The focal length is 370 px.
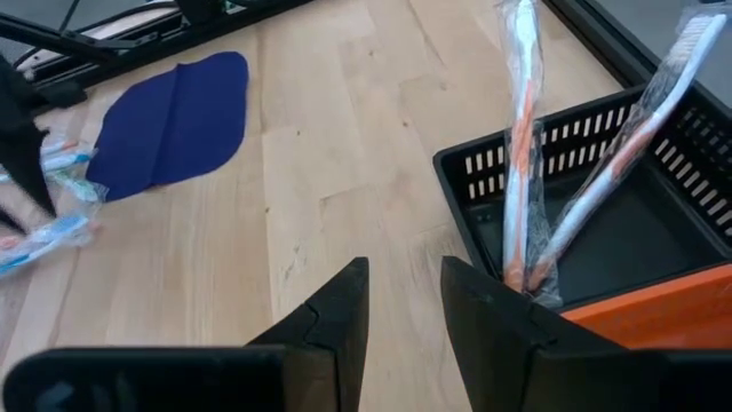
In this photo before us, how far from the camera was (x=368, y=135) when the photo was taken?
32.6cm

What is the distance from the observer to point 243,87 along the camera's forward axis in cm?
40.8

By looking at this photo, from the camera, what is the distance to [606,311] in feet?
0.52

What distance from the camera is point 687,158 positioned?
220 millimetres

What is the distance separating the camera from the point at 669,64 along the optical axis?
0.21 m

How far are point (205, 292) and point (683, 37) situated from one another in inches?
13.87

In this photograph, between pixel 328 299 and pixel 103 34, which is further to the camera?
pixel 103 34

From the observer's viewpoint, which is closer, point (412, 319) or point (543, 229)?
point (543, 229)

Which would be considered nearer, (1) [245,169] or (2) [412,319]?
(2) [412,319]

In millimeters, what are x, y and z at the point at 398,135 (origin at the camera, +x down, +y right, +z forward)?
(-62, 27, 317)

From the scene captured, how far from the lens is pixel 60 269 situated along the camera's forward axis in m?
0.34

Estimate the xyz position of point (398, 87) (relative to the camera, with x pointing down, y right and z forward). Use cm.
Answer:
(-11.3, 2.9, 34.8)

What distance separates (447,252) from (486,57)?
0.648 feet

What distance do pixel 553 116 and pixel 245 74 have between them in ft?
1.09

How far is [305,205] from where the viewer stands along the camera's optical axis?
30.3cm

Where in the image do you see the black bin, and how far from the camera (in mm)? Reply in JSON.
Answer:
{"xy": [641, 218], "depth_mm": 230}

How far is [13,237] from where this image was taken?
0.37 meters

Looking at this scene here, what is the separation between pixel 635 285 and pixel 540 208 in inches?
2.67
